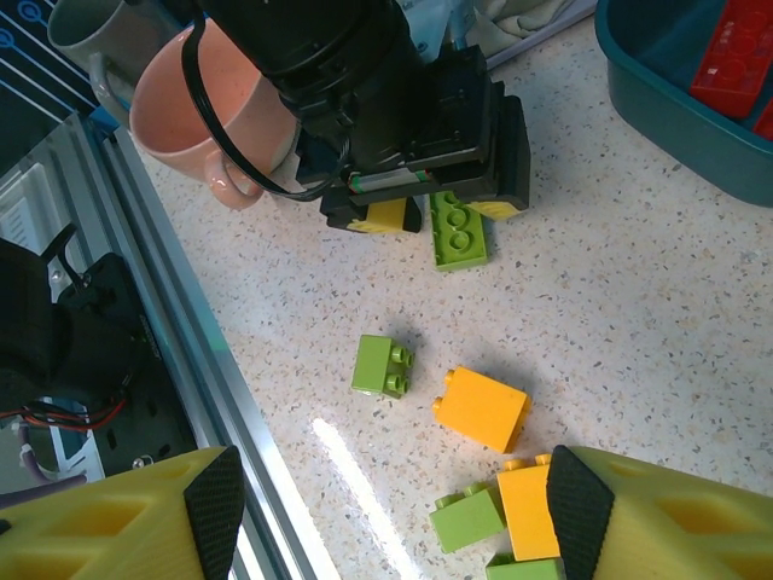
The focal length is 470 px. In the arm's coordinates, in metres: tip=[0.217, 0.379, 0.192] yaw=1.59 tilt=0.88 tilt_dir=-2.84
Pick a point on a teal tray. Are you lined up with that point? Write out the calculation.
Teal tray: at (654, 42)
Spot straight below the gripper: (497, 473)
Gap right in the image ≈ 0.119 m
Gap up in the image ≈ 0.250 m
Image right, in the arm's axes = (cos(yaw), sin(yaw)) = (cos(1.59), sin(1.59)) = (-0.019, 1.000)
Image up, in the arm's axes = (-sin(yaw), cos(yaw)) = (-1.000, -0.019)
Move = gap right · image right + gap up · image up = 0.119 · (-0.019, 1.000) + 0.250 · (-1.000, -0.019) = (-0.252, 0.114) m
Goal = tip + move = (0.217, 0.379) + (-0.252, 0.114) = (-0.035, 0.493) m
Length of the move = √((-0.252)² + 0.114²) = 0.277 m
Lined up (within 0.02 m)? 0.277 ≥ 0.02, so no
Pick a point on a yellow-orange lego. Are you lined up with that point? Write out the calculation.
Yellow-orange lego: at (478, 407)
Spot straight below the gripper: (497, 473)
Gap right in the image ≈ -0.006 m
Gap up in the image ≈ 0.031 m
Image right, in the arm's axes = (cos(yaw), sin(yaw)) = (cos(1.59), sin(1.59)) = (-0.019, 1.000)
Image up, in the arm's axes = (-sin(yaw), cos(yaw)) = (-1.000, -0.019)
Move = gap right · image right + gap up · image up = -0.006 · (-0.019, 1.000) + 0.031 · (-1.000, -0.019) = (-0.031, -0.007) m
Goal = tip + move = (0.217, 0.379) + (-0.031, -0.007) = (0.186, 0.372) m
Length of the move = √((-0.031)² + (-0.007)²) = 0.032 m
Lined up (within 0.02 m)? 0.032 ≥ 0.02, so no
